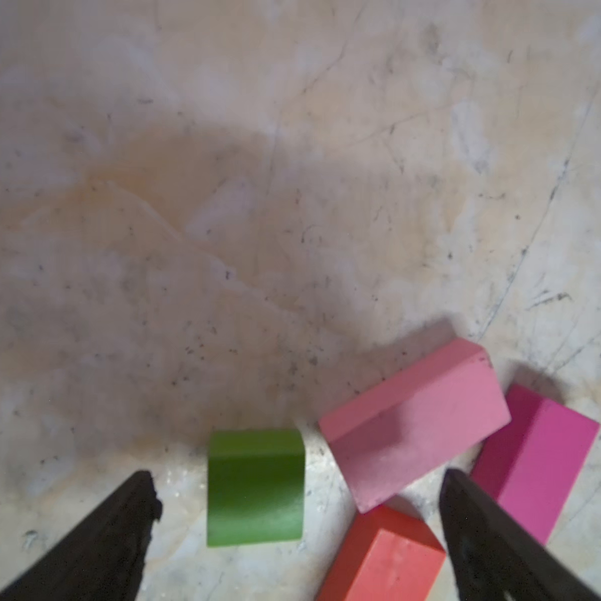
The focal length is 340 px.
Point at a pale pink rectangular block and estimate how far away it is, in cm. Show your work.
Pixel: (435, 409)
Endpoints: (339, 467), (495, 376)
Apparent span = √((495 - 339)² + (467 - 376)²) = 181 px
Real span ≈ 5.9 cm
Distance from the camera = focal length × real span / apparent span = 340 × 5.9 / 181 = 11.1 cm
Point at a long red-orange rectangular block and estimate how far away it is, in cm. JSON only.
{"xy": [391, 556], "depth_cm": 11.4}
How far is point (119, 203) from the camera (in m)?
0.102
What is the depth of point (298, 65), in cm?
10.5
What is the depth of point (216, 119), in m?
0.103
